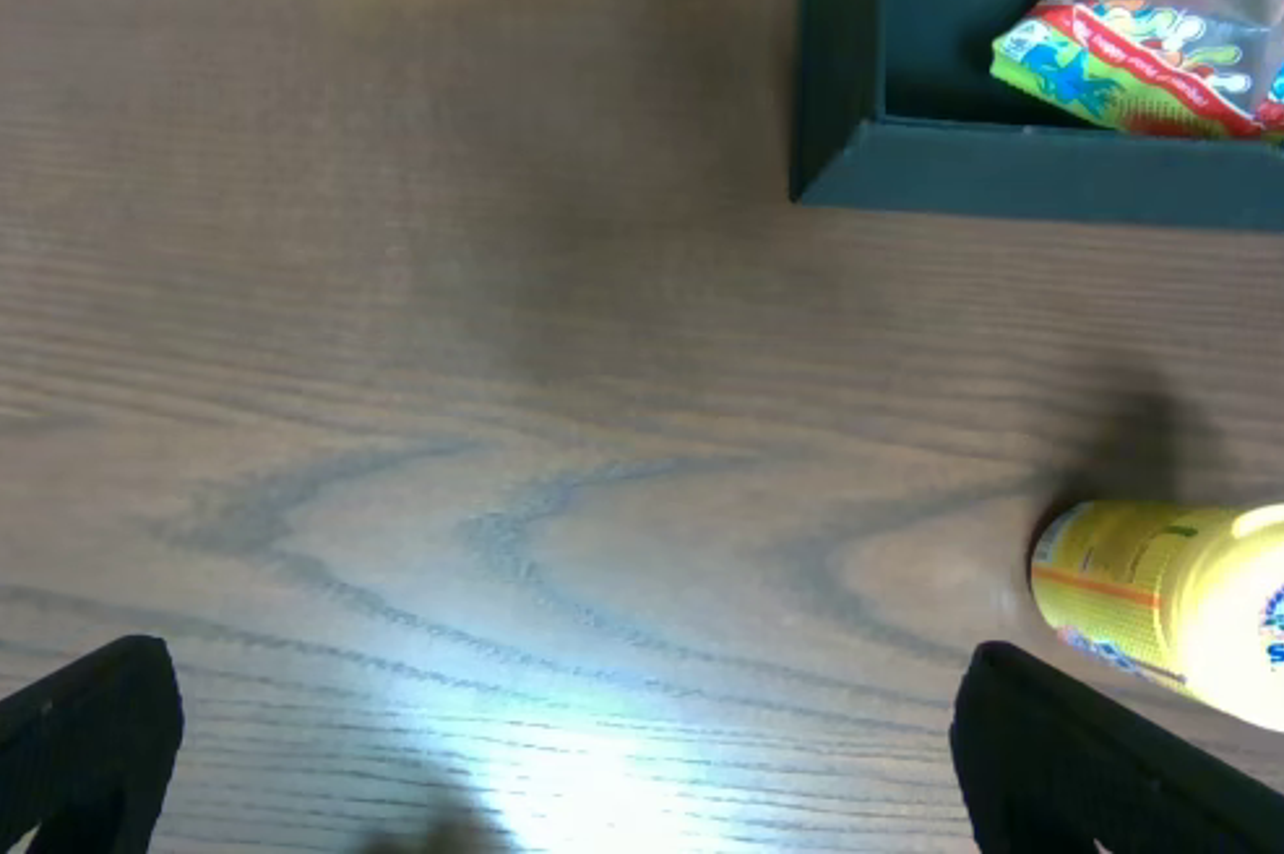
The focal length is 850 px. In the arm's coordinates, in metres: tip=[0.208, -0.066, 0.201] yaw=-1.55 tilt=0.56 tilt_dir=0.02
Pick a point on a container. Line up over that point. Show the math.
Container: at (1220, 602)
Spot straight below the gripper: (554, 539)
Gap right in the image ≈ 0.170 m
Gap up in the image ≈ -0.009 m
Image right, in the arm's axes = (cos(yaw), sin(yaw)) = (cos(-1.55), sin(-1.55)) = (0.021, -1.000)
Image up, in the arm's axes = (-sin(yaw), cos(yaw)) = (1.000, 0.021)
Move = gap right * image right + gap up * image up = 0.170 * (0.021, -1.000) + (-0.009) * (1.000, 0.021) = (-0.005, -0.170) m
Goal = tip + move = (0.208, -0.066) + (-0.005, -0.170) = (0.203, -0.236) m
Distance to move = sqrt((-0.005)^2 + (-0.170)^2) = 0.170 m
Lined up before moving (within 0.02 m)? 0.170 >= 0.02, so no
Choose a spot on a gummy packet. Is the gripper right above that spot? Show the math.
Gummy packet: at (1181, 37)
Spot straight below the gripper: (554, 539)
Gap right in the image ≈ 0.199 m
Gap up in the image ≈ 0.163 m
Image right, in the arm's axes = (cos(yaw), sin(yaw)) = (cos(-1.55), sin(-1.55)) = (0.021, -1.000)
Image up, in the arm's axes = (-sin(yaw), cos(yaw)) = (1.000, 0.021)
Move = gap right * image right + gap up * image up = 0.199 * (0.021, -1.000) + 0.163 * (1.000, 0.021) = (0.167, -0.196) m
Goal = tip + move = (0.208, -0.066) + (0.167, -0.196) = (0.375, -0.262) m
Distance to move = sqrt(0.167^2 + (-0.196)^2) = 0.257 m
Lined up (within 0.02 m)? 0.257 >= 0.02, so no
